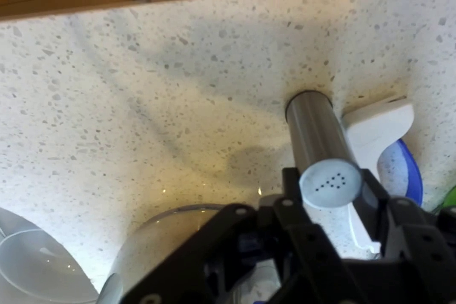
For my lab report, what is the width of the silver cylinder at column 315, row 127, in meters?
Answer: 0.029 m.
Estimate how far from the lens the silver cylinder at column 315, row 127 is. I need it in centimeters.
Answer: 17.4 cm.
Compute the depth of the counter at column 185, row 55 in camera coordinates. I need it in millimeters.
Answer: 195 mm.
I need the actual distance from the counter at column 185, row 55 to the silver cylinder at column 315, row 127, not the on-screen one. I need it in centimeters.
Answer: 9.4 cm.
